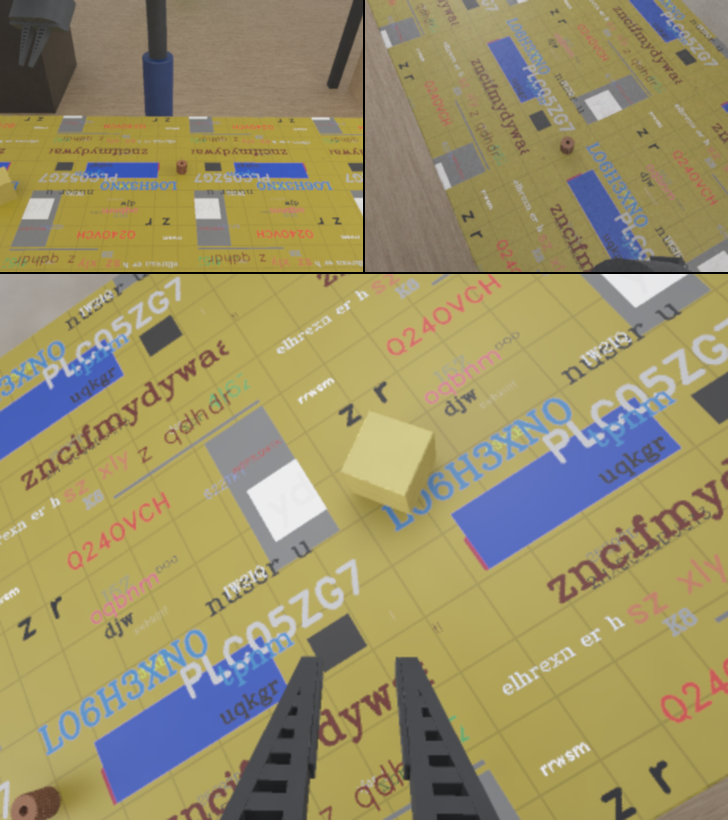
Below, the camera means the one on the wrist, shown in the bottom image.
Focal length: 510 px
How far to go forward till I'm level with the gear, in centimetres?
9.0

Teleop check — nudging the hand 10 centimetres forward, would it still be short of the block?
Yes.

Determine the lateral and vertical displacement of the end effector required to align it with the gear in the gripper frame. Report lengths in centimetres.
left by 19.9, down by 21.6

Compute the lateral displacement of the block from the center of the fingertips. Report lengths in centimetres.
right by 1.9

